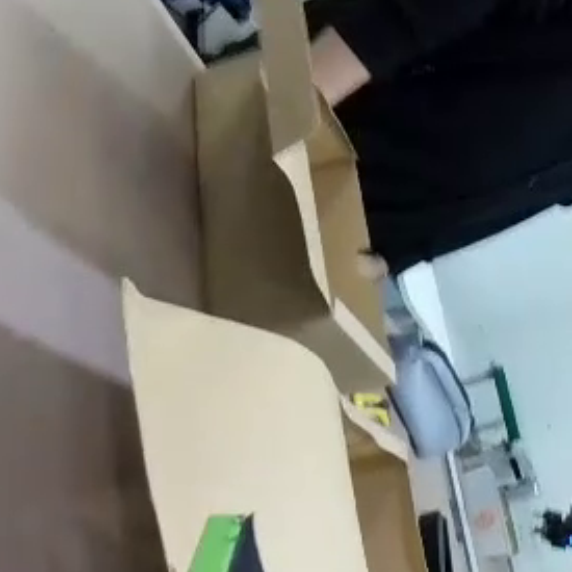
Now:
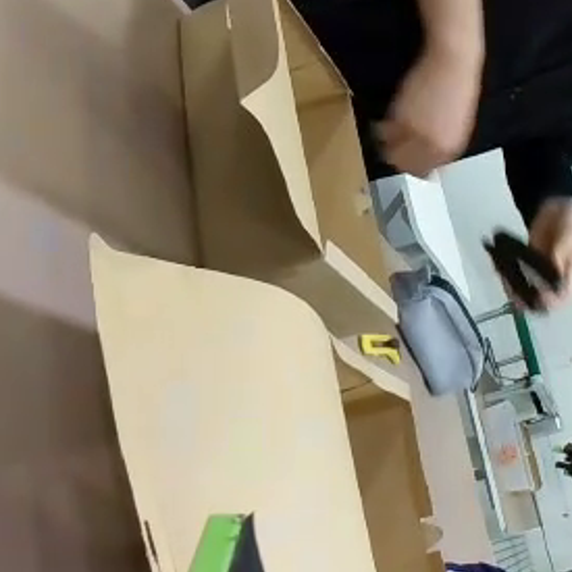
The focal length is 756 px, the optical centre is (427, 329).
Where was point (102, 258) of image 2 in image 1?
[134, 303]
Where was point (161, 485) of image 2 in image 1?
[186, 529]
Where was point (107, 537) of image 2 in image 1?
out of view
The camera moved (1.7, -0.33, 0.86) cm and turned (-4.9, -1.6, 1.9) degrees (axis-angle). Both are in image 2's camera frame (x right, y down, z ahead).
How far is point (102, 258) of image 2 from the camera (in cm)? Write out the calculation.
Same point in image 1: (134, 303)
Lens distortion: too large to triangulate
Estimated depth ≈ 25.8 cm
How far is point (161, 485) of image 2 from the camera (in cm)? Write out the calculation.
Same point in image 1: (186, 529)
Lens distortion: too large to triangulate
Estimated depth ≈ 24.2 cm
